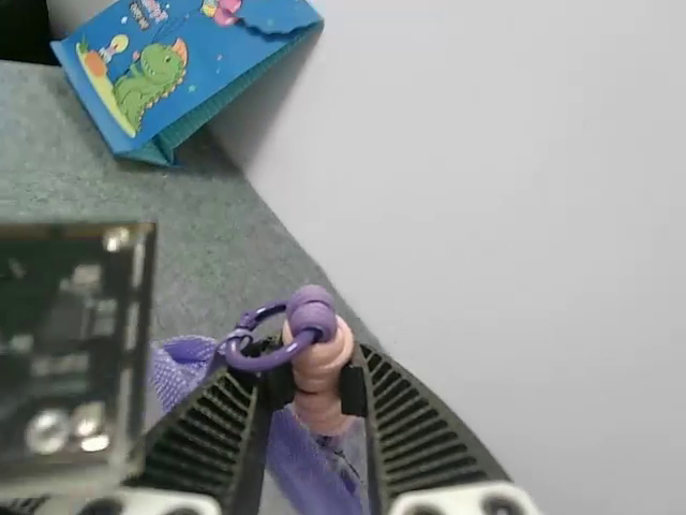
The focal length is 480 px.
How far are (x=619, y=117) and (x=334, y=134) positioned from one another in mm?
277

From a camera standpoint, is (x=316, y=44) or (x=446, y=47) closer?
(x=446, y=47)

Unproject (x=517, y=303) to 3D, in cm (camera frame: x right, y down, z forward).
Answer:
(15.0, 4.1, 44.4)

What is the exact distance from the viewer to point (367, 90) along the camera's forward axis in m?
0.503

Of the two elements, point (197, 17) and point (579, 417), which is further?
point (197, 17)

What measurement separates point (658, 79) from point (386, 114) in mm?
235

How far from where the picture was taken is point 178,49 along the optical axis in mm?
536

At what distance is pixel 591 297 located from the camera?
0.406 meters

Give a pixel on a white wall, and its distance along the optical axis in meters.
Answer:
(513, 216), 0.435 meters

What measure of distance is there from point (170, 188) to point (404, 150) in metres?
0.272

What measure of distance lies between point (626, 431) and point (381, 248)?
27.8cm

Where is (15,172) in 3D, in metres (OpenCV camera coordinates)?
(-0.319, -0.081, 0.457)

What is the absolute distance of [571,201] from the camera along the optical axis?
0.405 m

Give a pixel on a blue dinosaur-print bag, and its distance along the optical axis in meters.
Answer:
(176, 64), 0.532 meters

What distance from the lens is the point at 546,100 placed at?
16.01 inches

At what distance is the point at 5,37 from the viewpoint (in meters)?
0.701

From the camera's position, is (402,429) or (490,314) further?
(490,314)

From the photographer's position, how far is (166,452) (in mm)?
84

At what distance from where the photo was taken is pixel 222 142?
2.118ft
